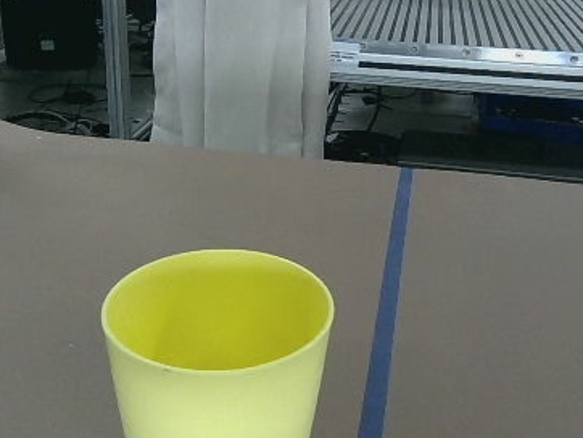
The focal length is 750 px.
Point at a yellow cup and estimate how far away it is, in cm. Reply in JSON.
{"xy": [216, 334], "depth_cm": 29.8}
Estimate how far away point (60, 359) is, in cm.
36.7
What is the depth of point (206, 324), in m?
0.30
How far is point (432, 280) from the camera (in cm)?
44.5
